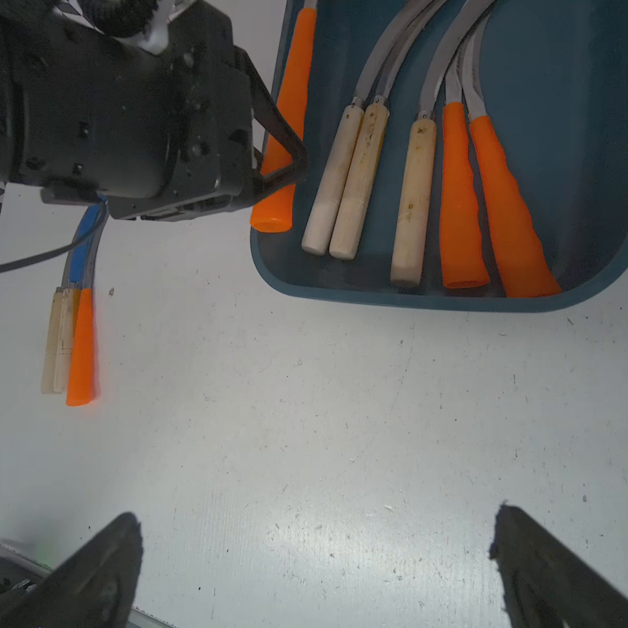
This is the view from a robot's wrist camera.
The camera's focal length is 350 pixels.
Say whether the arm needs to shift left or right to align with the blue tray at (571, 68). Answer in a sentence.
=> To grasp the blue tray at (571, 68), the jaws have to slide right.
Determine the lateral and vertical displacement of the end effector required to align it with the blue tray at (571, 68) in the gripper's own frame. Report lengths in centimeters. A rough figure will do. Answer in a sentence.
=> Aligning the claw with the blue tray at (571, 68) in gripper coordinates takes 20 cm to the right and 13 cm up.
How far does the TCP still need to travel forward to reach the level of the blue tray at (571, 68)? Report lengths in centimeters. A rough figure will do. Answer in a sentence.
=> The axial distance from the jaws to the blue tray at (571, 68) is 25 cm.
